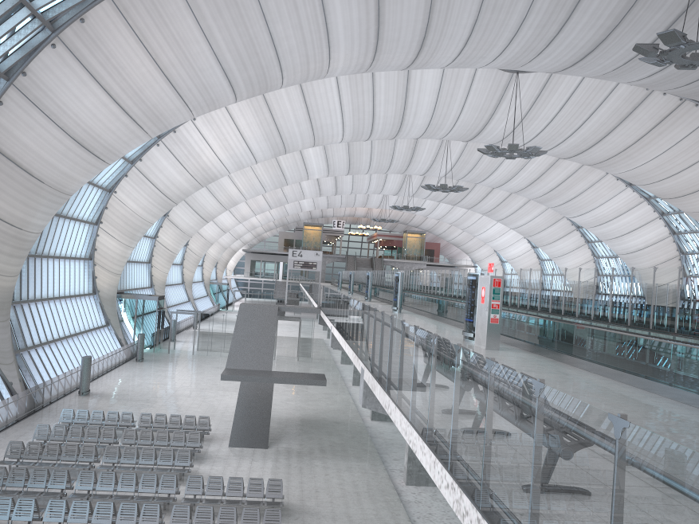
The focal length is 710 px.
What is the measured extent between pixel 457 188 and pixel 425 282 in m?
19.3

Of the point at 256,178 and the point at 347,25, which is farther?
the point at 256,178

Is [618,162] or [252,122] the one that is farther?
[618,162]

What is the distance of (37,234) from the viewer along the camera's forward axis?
3015 centimetres

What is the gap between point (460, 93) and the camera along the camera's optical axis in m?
43.8

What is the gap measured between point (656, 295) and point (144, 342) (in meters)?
42.3

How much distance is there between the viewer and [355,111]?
44.7 meters

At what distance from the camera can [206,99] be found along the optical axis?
29.5m

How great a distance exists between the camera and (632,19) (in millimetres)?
27964

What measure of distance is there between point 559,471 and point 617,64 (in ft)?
105

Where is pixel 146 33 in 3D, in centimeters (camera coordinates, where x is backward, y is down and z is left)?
(-2473, -800, 709)

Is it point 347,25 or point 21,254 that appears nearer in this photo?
point 347,25

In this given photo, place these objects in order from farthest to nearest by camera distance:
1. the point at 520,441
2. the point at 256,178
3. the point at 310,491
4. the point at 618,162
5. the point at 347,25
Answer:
the point at 256,178, the point at 618,162, the point at 347,25, the point at 310,491, the point at 520,441

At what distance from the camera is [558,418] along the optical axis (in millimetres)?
3632

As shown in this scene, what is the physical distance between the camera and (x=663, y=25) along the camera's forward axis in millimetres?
28170

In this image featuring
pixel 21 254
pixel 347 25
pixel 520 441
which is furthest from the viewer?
pixel 21 254

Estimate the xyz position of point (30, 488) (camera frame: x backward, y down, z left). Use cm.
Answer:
(-1966, 633, 889)

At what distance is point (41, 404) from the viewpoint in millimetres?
30291

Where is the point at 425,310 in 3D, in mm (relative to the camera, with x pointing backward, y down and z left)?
(-31806, 2173, -3409)

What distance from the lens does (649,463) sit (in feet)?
8.88

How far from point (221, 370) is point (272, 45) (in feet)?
77.1

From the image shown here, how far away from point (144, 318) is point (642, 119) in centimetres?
3632

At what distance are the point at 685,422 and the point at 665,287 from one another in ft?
20.0
